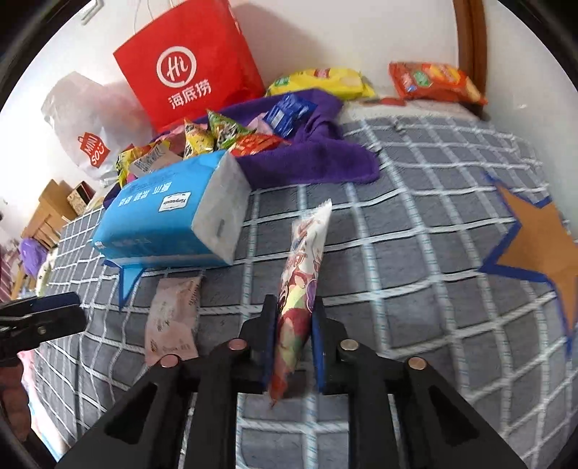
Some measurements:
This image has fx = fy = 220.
Work out how much farther the spot at 360,60 lies from the camera than the spot at 311,354 does. Measure in metres.
Answer:
0.205
Could you estimate how far the spot at 477,191 is from the camera? Measure in metres.
Answer:
0.146
Could you estimate how much farther the spot at 203,315 is from the camera than the spot at 430,346? Measure in metres.
Answer:
0.050
distance from camera to the spot at 282,222? Measure in metres.
Answer:
0.179
